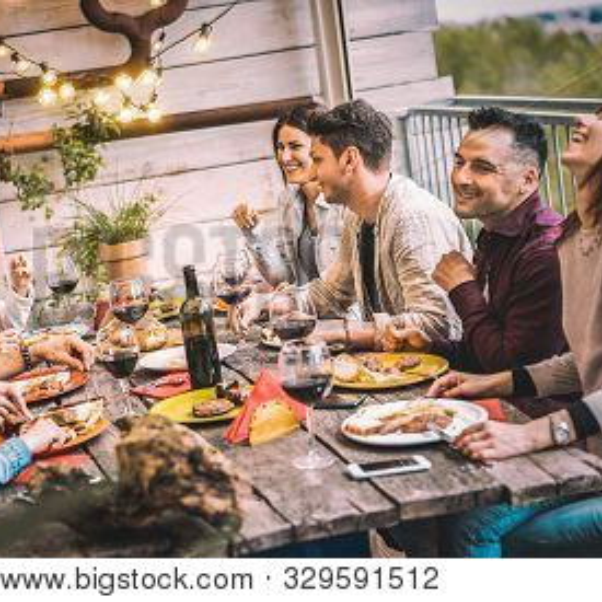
Estimate the distance between the camera and the wine bottle at (200,336). -> about 3.29 m
Estimate the distance between the camera and the napkin at (265,414). -> about 2.89 m
Estimate the distance between the camera and the food on plate at (401,419). -> about 2.79 m
Estimate the distance between the camera and the spot at (484,353). -> about 3.28 m
Estimate the distance between the camera and the wine glass at (309,390). -> about 2.79 m
